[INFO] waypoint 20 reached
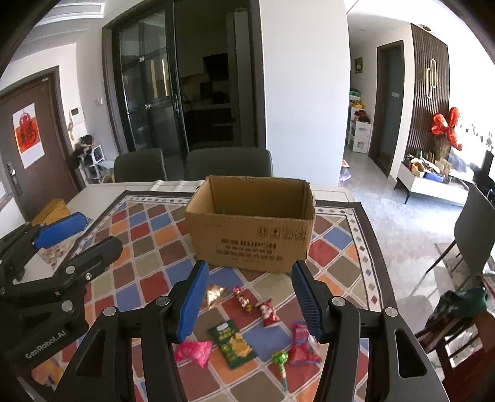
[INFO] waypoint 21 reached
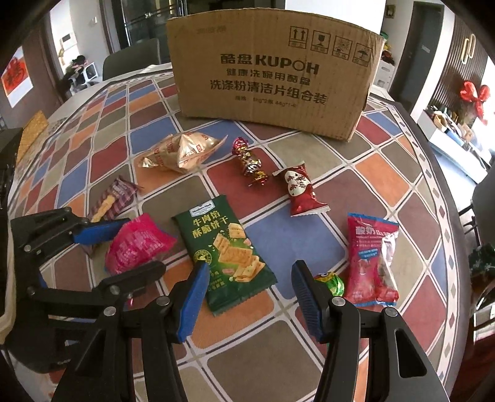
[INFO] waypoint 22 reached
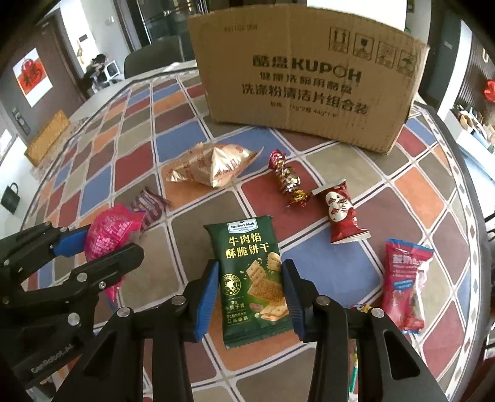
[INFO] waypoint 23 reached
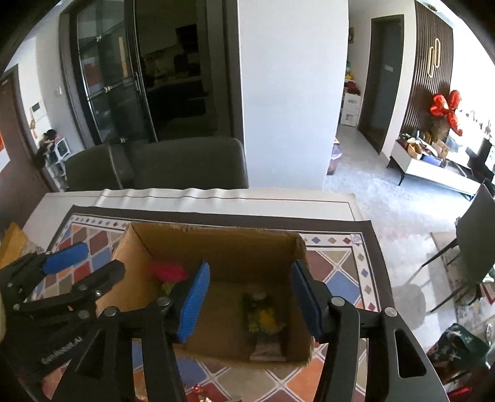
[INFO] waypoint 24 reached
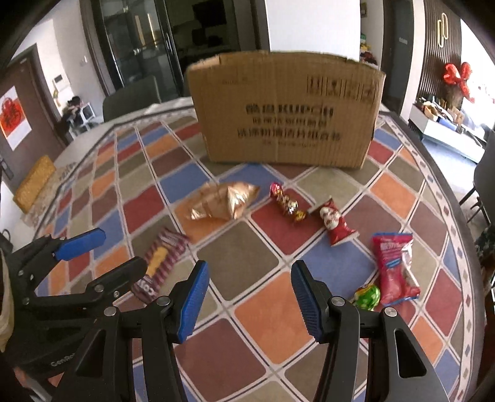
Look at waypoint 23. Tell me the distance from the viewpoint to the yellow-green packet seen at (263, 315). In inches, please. It's roughly 9.4 inches from the lens.
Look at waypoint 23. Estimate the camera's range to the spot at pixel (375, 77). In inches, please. It's 75.7 inches away.
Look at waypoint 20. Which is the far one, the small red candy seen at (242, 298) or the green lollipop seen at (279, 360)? The small red candy is further.
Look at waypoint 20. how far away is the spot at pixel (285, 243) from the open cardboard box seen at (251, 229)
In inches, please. It's about 2.6 inches.
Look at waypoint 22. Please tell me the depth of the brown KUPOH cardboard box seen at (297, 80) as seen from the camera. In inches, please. I'd estimate 5.8 inches.
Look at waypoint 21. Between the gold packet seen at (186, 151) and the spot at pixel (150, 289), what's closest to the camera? The spot at pixel (150, 289) sits closer.
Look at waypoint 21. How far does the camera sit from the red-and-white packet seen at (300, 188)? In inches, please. Approximately 6.1 inches.
